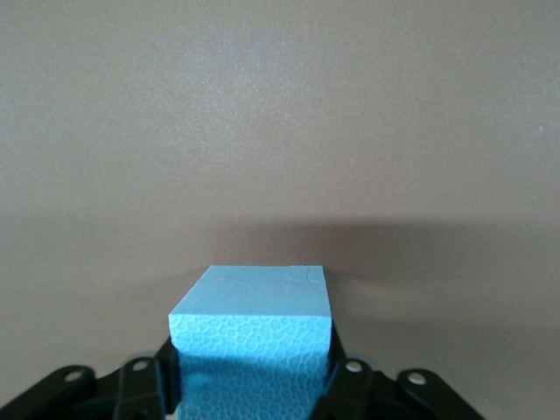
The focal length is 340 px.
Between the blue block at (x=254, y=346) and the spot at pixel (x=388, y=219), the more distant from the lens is the spot at pixel (x=388, y=219).
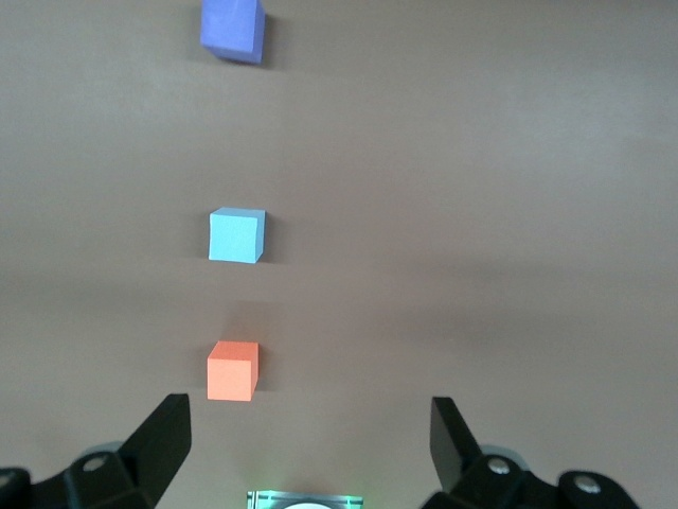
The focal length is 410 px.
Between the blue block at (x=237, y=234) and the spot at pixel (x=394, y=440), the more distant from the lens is the spot at pixel (x=394, y=440).
